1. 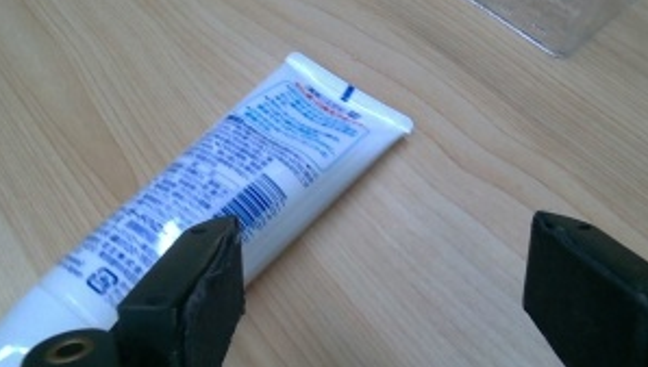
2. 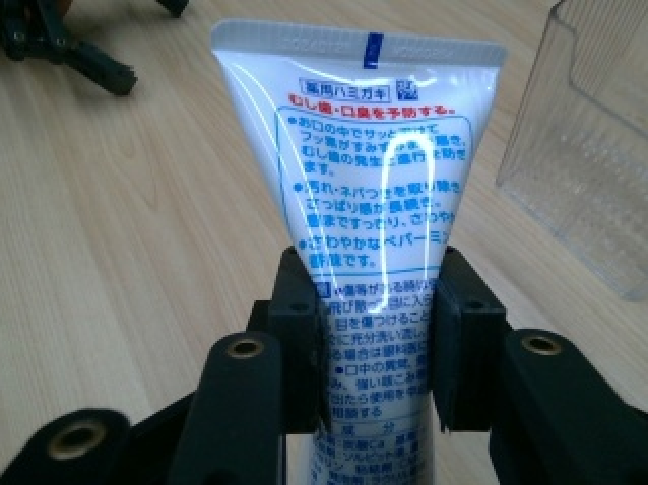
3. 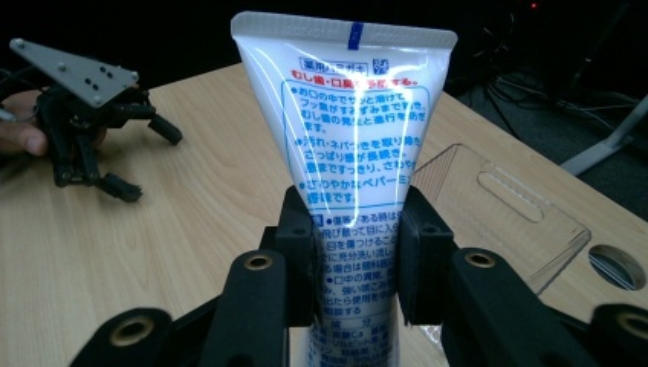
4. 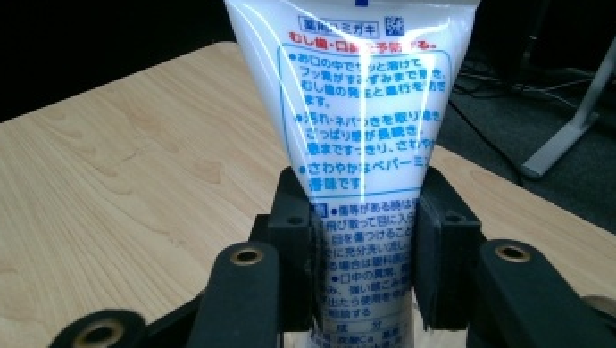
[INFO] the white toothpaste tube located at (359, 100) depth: 84 millimeters
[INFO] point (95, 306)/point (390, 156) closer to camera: Point (390, 156)
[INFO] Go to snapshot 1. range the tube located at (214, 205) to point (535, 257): 91 millimeters
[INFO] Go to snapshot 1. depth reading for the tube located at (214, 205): 143 millimeters
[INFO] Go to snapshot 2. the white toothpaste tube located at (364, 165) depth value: 84 millimeters
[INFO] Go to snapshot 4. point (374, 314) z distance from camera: 87 millimeters
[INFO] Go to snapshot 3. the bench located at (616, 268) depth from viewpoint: 339 millimeters
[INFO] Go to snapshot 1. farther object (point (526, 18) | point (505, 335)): Point (526, 18)
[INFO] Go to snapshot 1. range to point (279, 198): 152 millimeters
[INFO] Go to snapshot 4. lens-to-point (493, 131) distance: 1530 millimeters
